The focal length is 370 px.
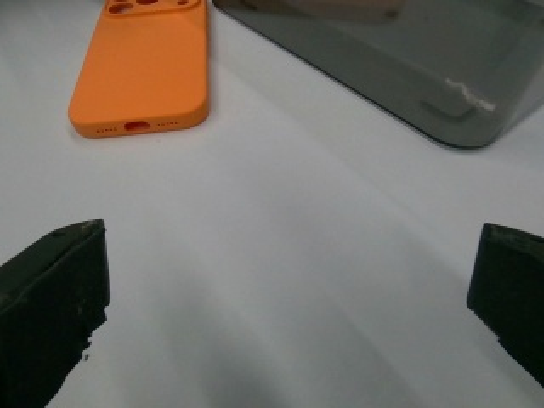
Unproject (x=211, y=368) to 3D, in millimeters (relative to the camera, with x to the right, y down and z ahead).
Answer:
(-20, 55, 123)

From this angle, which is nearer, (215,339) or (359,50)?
(215,339)

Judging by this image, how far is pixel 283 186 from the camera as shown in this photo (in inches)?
6.66

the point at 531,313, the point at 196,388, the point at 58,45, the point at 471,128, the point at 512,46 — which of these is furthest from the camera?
the point at 58,45

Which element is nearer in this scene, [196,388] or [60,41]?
[196,388]

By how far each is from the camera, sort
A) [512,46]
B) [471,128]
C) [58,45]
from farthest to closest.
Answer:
[58,45], [512,46], [471,128]

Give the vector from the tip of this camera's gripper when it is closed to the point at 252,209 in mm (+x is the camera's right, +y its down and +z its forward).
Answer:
(-11, -4, 49)

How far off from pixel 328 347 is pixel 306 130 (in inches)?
4.23

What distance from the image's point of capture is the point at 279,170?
0.573 feet

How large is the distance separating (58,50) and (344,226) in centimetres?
23.1

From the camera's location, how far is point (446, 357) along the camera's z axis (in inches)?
4.90

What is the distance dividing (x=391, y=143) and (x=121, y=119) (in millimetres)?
135

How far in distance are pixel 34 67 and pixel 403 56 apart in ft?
0.778

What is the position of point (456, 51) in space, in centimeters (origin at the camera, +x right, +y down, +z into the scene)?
(11.1, -9.2, 22.8)

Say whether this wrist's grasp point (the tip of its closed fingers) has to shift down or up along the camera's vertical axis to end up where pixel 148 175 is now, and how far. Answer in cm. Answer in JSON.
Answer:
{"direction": "up", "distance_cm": 2.0}

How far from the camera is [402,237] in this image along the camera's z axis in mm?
153

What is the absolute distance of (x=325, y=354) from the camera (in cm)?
12.6

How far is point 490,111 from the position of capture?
19.5 centimetres

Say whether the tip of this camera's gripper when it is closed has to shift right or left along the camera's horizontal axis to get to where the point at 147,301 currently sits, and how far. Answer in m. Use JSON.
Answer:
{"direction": "left", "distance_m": 0.050}

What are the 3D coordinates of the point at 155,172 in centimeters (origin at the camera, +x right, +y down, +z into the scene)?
(-5.7, -1.5, 17.7)

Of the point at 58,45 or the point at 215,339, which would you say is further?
the point at 58,45

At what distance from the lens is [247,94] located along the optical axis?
20.9cm

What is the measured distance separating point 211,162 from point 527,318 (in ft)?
0.452

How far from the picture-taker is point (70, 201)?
0.167 metres

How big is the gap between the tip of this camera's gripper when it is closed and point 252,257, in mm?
40

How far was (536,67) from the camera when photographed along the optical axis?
0.712 feet

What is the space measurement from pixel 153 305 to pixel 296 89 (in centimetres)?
14.0
